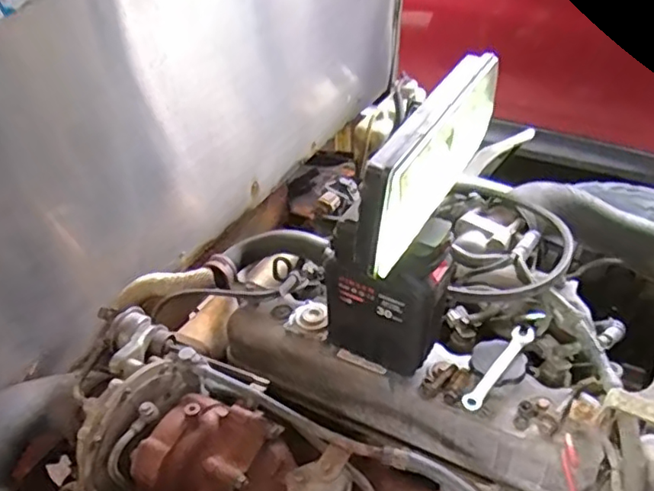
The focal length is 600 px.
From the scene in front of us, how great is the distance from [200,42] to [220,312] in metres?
0.375

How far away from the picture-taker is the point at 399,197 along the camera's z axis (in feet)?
1.361

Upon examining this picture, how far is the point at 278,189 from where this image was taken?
1170mm

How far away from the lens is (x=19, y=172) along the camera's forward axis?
2.088ft

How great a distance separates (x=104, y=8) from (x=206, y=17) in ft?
0.557

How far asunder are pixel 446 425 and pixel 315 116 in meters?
0.754

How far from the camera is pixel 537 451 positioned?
582 mm

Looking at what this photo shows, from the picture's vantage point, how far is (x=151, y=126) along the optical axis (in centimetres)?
78.5

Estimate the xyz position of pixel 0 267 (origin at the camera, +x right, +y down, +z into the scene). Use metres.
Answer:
(-0.352, 0.023, 0.646)

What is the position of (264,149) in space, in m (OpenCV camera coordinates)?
(-0.107, -0.167, 1.035)

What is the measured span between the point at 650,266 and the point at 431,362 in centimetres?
39.4

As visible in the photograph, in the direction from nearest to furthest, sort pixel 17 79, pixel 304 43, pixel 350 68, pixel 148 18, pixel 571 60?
pixel 17 79 → pixel 148 18 → pixel 304 43 → pixel 350 68 → pixel 571 60

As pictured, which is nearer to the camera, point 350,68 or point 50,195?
point 50,195

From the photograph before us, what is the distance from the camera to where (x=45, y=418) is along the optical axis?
683 mm

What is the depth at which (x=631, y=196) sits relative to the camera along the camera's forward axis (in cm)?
119.8

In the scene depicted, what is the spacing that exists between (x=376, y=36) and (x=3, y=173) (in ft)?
3.075

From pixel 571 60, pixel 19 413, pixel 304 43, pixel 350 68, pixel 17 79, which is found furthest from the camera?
pixel 571 60

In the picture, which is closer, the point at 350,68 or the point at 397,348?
the point at 397,348

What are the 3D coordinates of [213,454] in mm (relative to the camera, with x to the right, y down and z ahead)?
(-114, 210, 603)

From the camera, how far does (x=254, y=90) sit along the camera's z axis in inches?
37.36

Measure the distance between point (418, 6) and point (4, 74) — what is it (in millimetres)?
2263

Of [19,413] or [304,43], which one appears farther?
[304,43]

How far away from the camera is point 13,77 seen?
0.595 m
